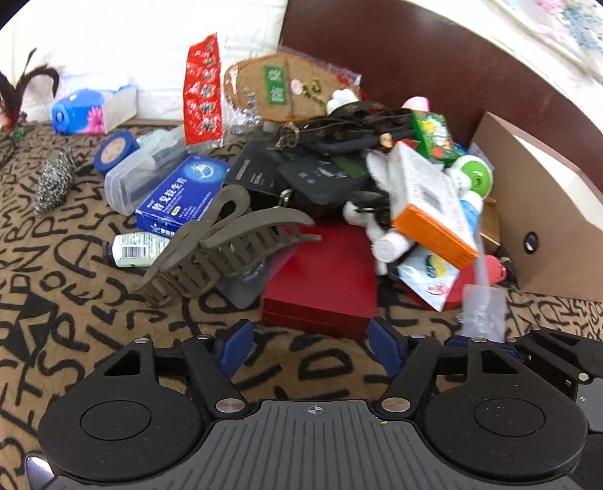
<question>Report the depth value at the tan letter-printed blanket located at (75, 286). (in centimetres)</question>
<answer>roughly 15.7 centimetres</answer>
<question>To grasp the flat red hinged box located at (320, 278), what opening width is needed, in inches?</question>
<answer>roughly 2.6 inches</answer>
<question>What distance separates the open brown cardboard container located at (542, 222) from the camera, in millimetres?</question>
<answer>roughly 234 millimetres</answer>
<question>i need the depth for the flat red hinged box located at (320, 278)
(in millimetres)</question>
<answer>roughly 178 millimetres</answer>
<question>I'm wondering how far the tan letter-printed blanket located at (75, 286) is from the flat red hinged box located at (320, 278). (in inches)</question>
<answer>roughly 7.3 inches</answer>
